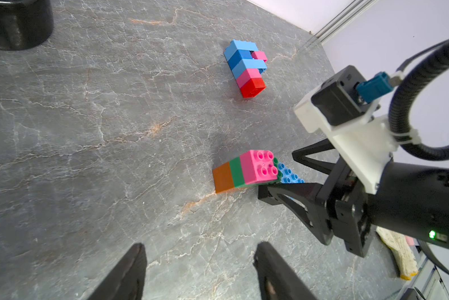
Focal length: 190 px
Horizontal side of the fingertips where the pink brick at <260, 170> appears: right
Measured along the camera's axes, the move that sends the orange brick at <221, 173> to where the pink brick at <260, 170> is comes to 3.5 cm right, 0.9 cm up and 5.0 cm back.
